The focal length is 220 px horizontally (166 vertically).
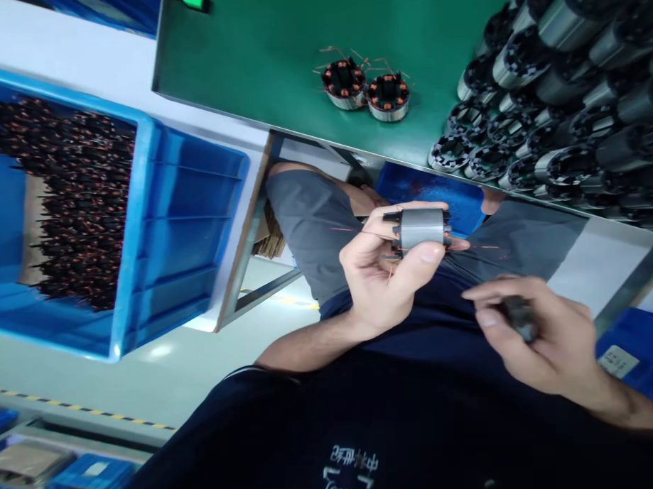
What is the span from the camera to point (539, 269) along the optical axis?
0.301 meters

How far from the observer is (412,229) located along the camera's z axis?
0.129 metres

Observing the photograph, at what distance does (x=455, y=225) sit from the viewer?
36.66 inches

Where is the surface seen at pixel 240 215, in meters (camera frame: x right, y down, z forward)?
(-0.157, -0.077, 0.506)

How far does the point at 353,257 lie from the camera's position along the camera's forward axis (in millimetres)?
177

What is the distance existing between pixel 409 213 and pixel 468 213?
98.8 cm

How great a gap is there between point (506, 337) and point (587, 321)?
0.186 feet

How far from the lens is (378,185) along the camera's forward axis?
34.14 inches

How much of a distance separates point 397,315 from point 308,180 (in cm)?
37.0

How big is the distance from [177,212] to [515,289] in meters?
0.462

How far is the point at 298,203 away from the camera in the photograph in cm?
43.9

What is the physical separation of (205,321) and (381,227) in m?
0.621

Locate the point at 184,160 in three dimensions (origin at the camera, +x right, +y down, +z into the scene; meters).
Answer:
(-0.182, -0.152, 0.376)

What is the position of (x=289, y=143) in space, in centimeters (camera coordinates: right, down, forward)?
(-13.1, -53.0, 97.1)

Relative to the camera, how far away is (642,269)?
0.300 metres

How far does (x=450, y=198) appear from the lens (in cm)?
93.0

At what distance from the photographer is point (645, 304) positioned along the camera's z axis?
0.282 meters
